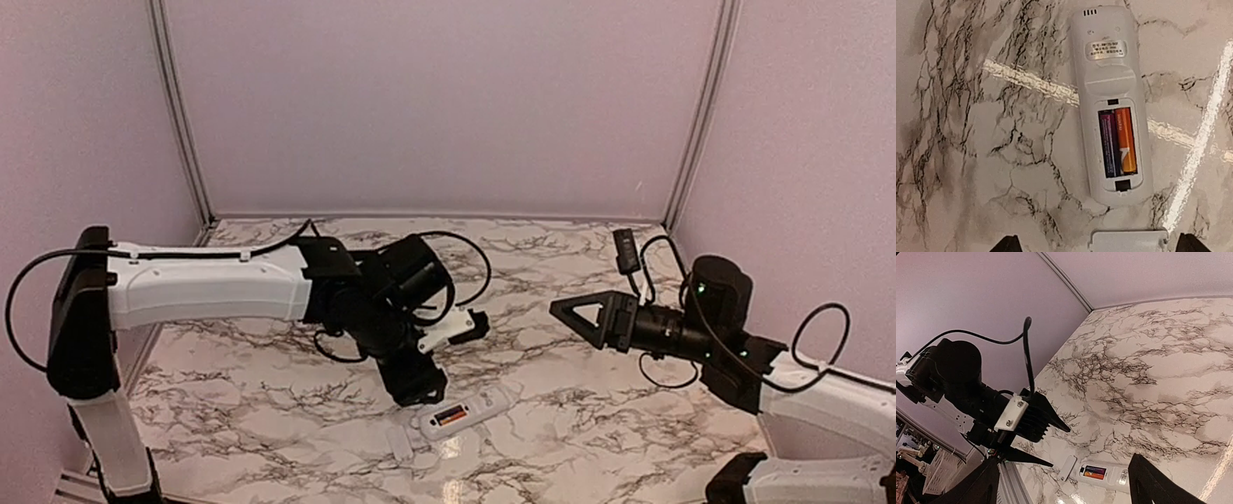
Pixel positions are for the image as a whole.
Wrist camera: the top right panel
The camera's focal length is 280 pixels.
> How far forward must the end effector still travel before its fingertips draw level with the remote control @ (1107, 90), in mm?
105 millimeters.
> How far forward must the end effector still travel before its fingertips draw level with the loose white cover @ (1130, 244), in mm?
72 millimeters.
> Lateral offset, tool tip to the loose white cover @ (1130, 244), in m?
Right 0.025 meters.
